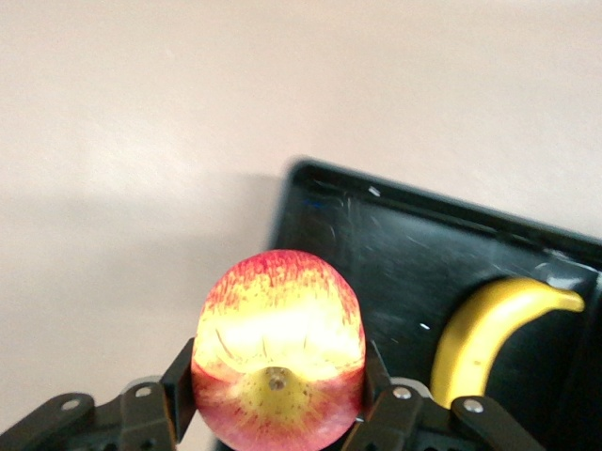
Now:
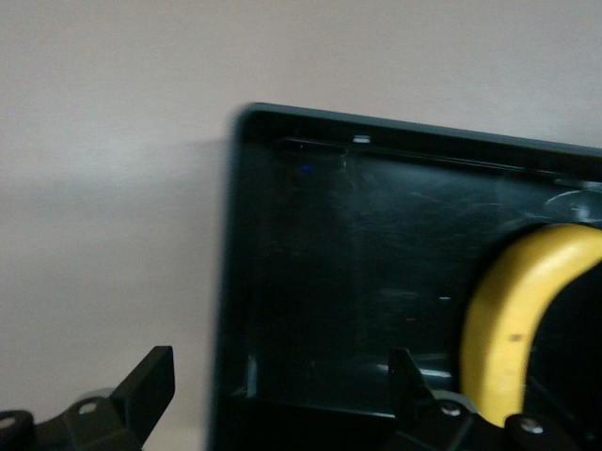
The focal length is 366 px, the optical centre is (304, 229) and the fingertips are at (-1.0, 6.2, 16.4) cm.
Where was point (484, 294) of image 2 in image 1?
[455, 326]
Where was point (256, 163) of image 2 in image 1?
[293, 199]
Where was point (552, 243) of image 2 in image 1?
[511, 292]
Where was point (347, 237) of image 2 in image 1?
[351, 265]
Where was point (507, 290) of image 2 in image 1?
[472, 324]
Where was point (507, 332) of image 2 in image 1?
[469, 358]
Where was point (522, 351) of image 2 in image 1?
[481, 376]
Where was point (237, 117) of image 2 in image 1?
[292, 166]
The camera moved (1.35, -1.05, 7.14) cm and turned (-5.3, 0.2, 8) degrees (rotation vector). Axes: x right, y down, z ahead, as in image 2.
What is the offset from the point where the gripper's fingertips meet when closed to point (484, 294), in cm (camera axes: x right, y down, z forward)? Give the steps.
Same point in image 1: (455, 326)
Lens distortion: small
Corrected for the turn = (455, 326) rotated by (5.3, -0.2, -8) degrees = (460, 269)
Shift in y = 269 - 294 = -25 px
Pixels from centre = 269 - 229 = 40 px
Depth = (focal length × move down - pixels from centre × move ahead) / shift = (366 × (-1.05) - 40 × 7.14) / (-25) = (-384.3 - 285.6) / (-25) = -669.9 / (-25) = 26.8 cm
Right of the camera = (x - centre x) × depth / focal length = (484 - 304) × 26.8 / 366 = 13.2 cm
Down from the camera = (y - centre y) × depth / focal length = (294 - 229) × 26.8 / 366 = 4.8 cm
From the fingertips = (right, down, depth) - fingertips = (13.2, 4.8, 26.8) - (-1.0, 6.2, 16.4) = (14.2, -1.4, 10.4) cm
Between the fingers? no
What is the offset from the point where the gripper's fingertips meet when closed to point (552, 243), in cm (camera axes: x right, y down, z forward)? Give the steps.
Same point in image 1: (511, 292)
Lens distortion: small
Corrected for the turn = (511, 292) rotated by (5.3, -0.2, -8) degrees = (512, 229)
Shift in x = 512 - 552 = -40 px
Pixels from centre = 512 - 304 = 208 px
Depth = (focal length × move right - pixels from centre × move ahead) / shift = (366 × 1.35 - 208 × 7.14) / (-40) = (494.1 - 1485.12) / (-40) = -991.02 / (-40) = 24.8 cm
Right of the camera ≈ 17.0 cm
Down from the camera ≈ 1.0 cm
From the fingertips = (right, down, depth) - fingertips = (17.0, 1.0, 24.8) - (-1.0, 6.2, 16.4) = (18.0, -5.2, 8.4) cm
Between the fingers? no
